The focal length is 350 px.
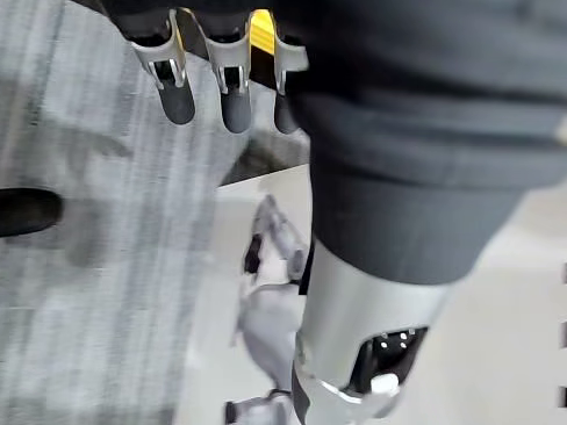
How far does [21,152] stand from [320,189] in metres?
0.619

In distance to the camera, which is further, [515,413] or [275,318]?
[275,318]

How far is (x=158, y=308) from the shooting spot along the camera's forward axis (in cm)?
59.9

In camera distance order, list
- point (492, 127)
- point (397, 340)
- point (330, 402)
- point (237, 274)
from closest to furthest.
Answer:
point (492, 127) < point (397, 340) < point (330, 402) < point (237, 274)

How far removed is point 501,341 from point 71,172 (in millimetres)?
606

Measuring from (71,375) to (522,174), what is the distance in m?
0.658

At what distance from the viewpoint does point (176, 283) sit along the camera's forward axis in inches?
24.30

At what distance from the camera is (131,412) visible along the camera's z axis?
1.871 ft

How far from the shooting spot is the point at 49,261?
530mm

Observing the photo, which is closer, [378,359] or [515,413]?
[378,359]

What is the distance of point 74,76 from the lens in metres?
0.574

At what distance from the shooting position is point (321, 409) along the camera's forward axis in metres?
0.136

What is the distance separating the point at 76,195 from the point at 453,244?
616mm

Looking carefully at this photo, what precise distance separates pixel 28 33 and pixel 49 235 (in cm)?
31.9

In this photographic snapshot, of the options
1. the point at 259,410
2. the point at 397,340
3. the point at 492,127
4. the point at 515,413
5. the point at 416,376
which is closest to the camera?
the point at 492,127

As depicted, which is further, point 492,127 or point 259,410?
point 259,410

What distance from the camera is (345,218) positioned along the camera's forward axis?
7.0cm

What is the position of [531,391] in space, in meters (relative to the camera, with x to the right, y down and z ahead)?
(0.156, 0.113, 0.221)

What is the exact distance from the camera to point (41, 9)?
555 mm

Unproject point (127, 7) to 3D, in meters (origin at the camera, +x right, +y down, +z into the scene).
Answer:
(-0.035, -0.046, 0.078)

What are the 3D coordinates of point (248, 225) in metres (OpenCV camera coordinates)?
(-0.057, 0.021, 0.574)

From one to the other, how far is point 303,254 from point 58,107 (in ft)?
1.523

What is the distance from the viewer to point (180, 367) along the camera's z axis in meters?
0.607
